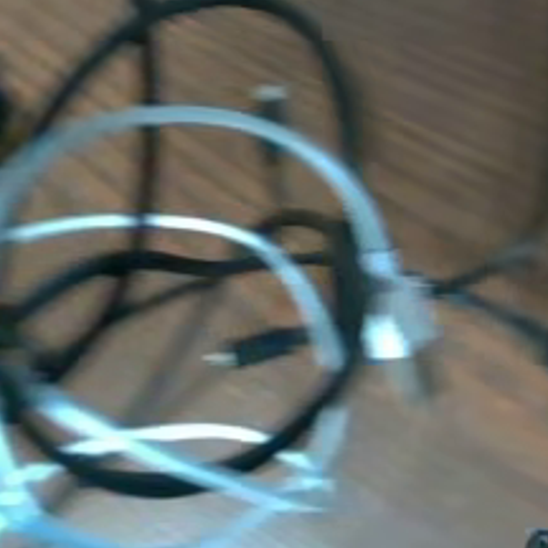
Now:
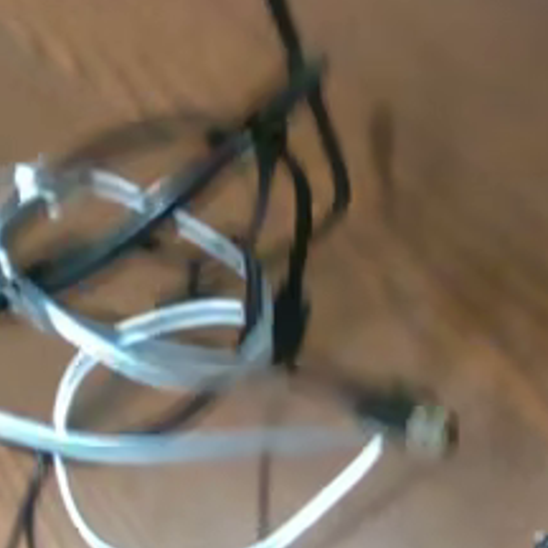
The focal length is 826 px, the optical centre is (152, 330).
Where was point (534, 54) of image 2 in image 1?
[303, 15]
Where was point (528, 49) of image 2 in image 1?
[297, 10]
